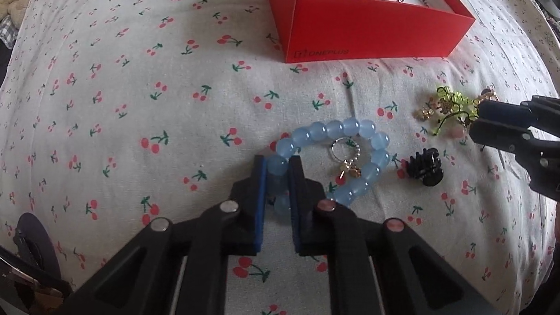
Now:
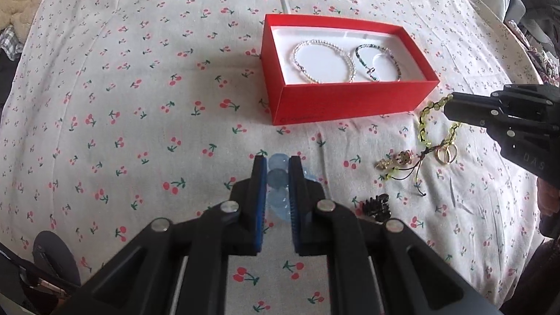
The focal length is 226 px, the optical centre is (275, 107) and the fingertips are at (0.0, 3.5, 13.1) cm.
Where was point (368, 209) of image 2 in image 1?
[415, 168]
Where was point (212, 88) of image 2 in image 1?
[208, 25]
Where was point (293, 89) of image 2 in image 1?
[309, 1]
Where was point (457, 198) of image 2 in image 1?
[505, 159]
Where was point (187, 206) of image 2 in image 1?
[170, 169]
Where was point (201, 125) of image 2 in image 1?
[192, 64]
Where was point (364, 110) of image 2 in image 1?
[395, 48]
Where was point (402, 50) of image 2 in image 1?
out of view
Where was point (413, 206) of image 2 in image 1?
[462, 167]
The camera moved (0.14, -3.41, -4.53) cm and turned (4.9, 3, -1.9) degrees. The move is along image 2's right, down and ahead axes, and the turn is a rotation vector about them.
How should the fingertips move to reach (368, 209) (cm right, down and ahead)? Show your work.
Same point in image 1: (415, 168)
Lens distortion: too large to triangulate
Depth ≈ 16.1 cm
Right of the camera ≈ 7.6 cm
Down from the camera ≈ 8.4 cm
Offset = (right, down, depth) − fingertips = (7.6, 8.4, 16.1) − (0.0, 3.5, 13.1) = (7.6, 4.9, 3.0) cm
If I closed now, would that point be between the fingertips? no
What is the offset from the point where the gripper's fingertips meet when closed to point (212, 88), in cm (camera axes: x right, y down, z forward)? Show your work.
Same point in image 1: (208, 25)
Lens distortion: too large to triangulate
Depth ≈ 21.6 cm
Right of the camera ≈ -6.3 cm
Down from the camera ≈ -1.9 cm
Offset = (right, down, depth) − fingertips = (-6.3, -1.9, 21.6) − (0.0, 3.5, 13.1) = (-6.3, -5.4, 8.5) cm
If I closed now, would that point be between the fingertips? no
